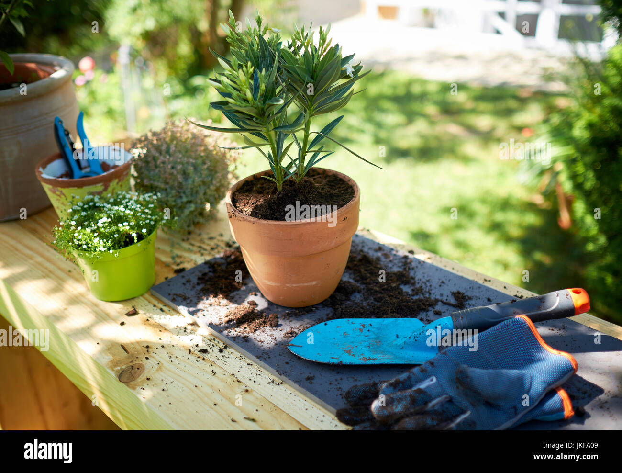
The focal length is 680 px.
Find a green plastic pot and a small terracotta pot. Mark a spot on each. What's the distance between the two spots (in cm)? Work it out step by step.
Green plastic pot: at (120, 271), depth ≈ 81.3 cm
Small terracotta pot: at (296, 249), depth ≈ 75.0 cm
Difference across the image ≈ 21.3 cm
Depth difference = 81.3 - 75.0 = 6.3 cm
Total distance = √(difference across the image² + depth difference²) = √(21.3² + 6.3²) = 22.2 cm
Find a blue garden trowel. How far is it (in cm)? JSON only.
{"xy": [422, 335], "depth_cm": 73.0}
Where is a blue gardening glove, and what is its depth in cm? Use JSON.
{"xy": [466, 385], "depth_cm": 65.7}
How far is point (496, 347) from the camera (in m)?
0.691
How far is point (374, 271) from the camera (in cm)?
87.7
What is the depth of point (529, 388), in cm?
65.2
